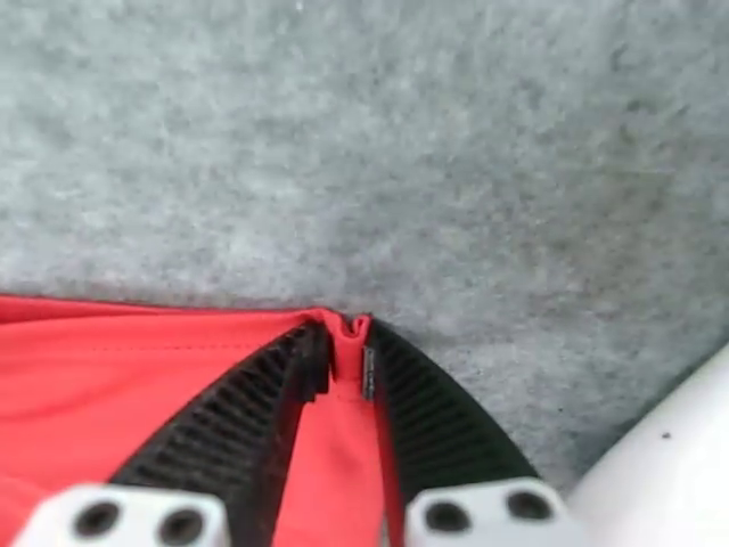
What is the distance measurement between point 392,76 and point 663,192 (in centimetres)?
5.5

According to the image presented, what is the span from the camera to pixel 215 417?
96 millimetres

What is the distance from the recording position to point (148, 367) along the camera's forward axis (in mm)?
127

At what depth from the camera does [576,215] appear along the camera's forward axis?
0.10m

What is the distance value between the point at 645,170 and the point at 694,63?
0.02 meters

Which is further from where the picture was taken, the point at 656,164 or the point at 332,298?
the point at 332,298

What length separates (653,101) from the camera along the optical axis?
0.09 m

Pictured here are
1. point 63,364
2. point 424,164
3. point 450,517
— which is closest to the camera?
point 450,517

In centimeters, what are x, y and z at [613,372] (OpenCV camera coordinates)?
(6.0, 2.5, 12.1)

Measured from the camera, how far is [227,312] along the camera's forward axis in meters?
0.12

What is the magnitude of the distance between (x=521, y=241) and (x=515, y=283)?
0.034 feet

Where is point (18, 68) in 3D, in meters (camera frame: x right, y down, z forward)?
(-0.061, -0.036, 0.093)

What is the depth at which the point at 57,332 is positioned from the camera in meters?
0.12

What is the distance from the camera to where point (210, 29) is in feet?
0.28

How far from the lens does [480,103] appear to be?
90mm

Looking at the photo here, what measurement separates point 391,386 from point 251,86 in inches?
2.51

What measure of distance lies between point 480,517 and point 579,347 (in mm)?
58

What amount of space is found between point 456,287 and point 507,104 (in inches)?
1.56

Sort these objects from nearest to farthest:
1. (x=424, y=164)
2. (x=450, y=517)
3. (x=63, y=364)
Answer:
(x=450, y=517) < (x=424, y=164) < (x=63, y=364)

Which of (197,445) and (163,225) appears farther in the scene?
(163,225)

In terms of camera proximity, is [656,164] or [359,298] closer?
[656,164]

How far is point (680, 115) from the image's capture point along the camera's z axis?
0.09 metres

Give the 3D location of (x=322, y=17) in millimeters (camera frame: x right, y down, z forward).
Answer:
(-6, -41, 85)
